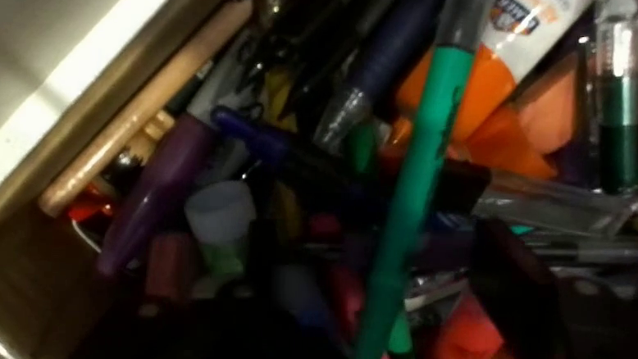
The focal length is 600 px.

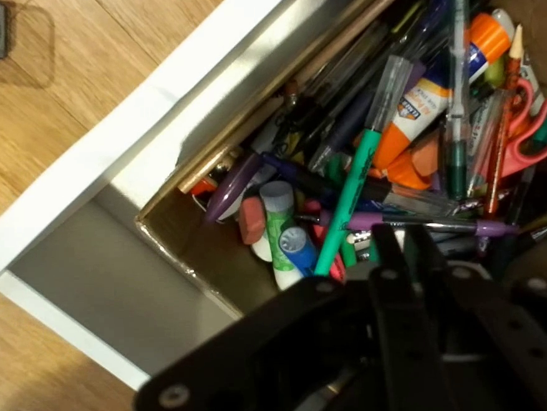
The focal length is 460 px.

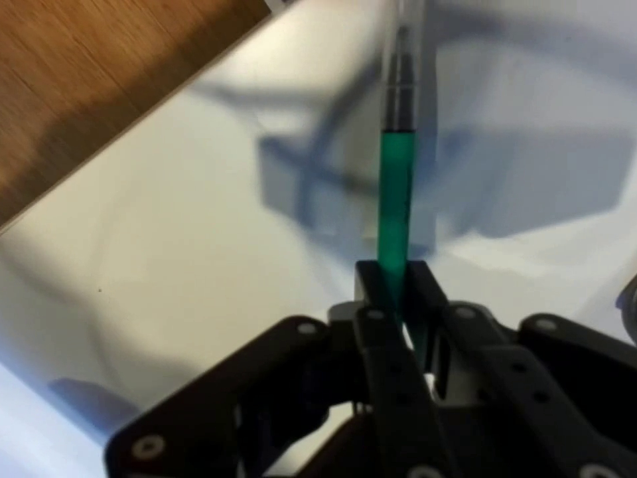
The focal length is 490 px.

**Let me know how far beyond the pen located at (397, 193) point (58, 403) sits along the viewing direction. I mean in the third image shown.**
9.3 cm.

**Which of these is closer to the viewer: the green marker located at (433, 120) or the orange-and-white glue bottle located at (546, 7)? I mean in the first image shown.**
The green marker.

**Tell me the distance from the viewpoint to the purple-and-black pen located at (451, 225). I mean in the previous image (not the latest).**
27.4 cm.

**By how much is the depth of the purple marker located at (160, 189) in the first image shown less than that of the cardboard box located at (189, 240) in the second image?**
9.7 cm.

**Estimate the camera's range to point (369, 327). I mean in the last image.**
12.3 cm.

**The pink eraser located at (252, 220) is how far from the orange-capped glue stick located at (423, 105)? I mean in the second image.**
11.9 cm.

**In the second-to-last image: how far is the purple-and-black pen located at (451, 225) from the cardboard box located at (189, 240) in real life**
15.7 cm.

